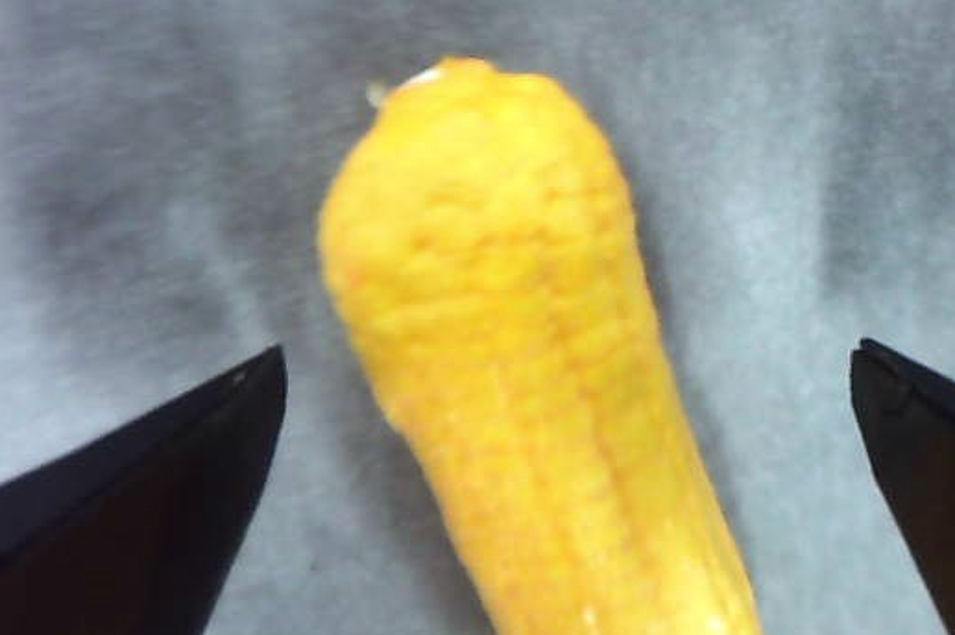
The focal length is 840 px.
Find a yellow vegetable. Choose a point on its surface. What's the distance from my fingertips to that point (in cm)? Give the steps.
Where the fingertips would meet: pixel (571, 371), depth ≈ 13.3 cm
Yellow vegetable: pixel (486, 283), depth ≈ 11.1 cm
Ahead = object depth − fingertip depth = 11.1 − 13.3 = -2.2 cm
Right of the fingertips ≈ -1.1 cm
Down from the fingertips ≈ -1.6 cm
Straight-line distance = √(ahead² + right² + down²) = √((-2.2)² + (-1.1)² + (-1.6)²) = 2.9 cm
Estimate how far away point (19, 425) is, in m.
0.153
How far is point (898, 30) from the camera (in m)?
0.147
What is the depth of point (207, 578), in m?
0.107
